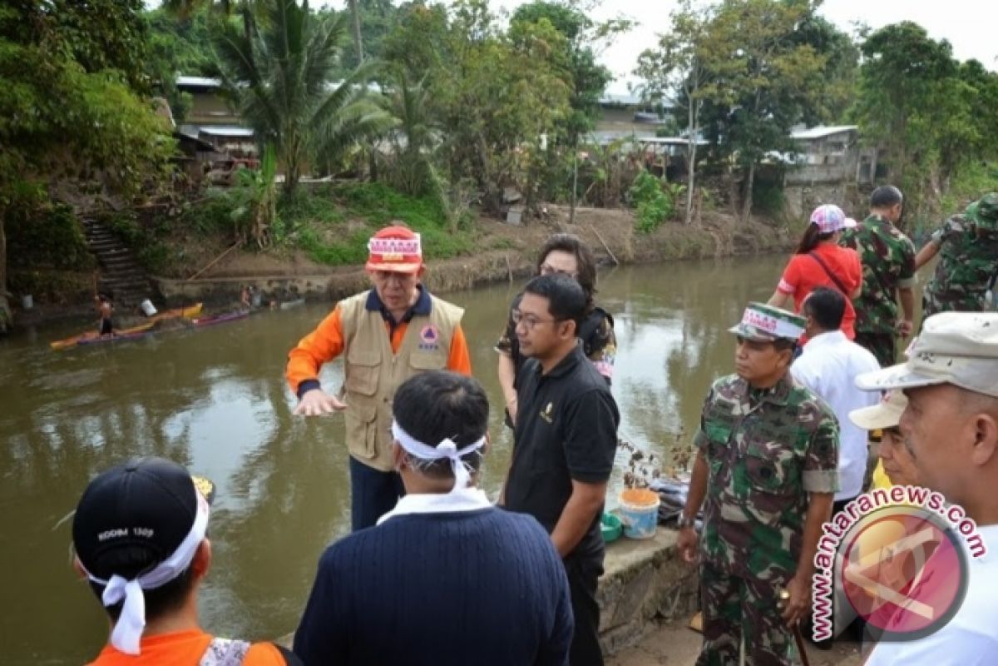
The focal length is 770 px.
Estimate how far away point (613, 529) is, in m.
3.591
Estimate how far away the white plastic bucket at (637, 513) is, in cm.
362.9
